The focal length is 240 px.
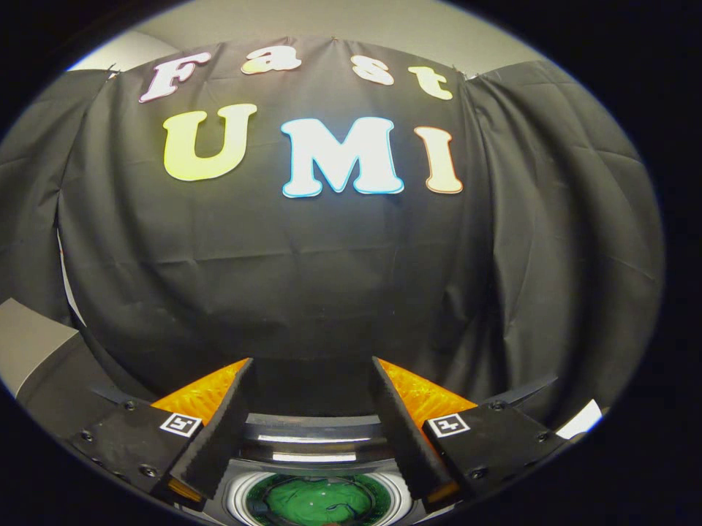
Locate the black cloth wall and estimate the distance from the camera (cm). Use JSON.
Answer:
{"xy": [298, 277], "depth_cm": 66.8}

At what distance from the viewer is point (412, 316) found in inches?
30.98

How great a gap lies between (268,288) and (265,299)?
0.124ft

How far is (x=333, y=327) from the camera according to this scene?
0.717 metres

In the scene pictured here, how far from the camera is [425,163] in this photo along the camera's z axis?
2.292 feet

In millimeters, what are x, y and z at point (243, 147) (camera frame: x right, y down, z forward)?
(-305, -405, 583)

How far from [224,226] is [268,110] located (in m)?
0.455

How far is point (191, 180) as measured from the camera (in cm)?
55.5

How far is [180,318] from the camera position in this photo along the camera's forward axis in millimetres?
618

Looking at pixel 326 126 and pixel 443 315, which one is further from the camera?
pixel 443 315

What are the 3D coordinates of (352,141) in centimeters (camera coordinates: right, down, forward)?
(1.6, -41.7, 63.0)

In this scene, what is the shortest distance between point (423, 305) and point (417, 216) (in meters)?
0.342

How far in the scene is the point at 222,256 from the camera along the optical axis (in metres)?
0.614

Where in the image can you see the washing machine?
(313, 427)

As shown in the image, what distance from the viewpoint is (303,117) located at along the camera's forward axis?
23.59 inches

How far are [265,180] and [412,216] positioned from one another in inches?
17.81

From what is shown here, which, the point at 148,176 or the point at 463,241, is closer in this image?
the point at 148,176

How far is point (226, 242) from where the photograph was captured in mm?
611

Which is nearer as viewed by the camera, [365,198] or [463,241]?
[365,198]
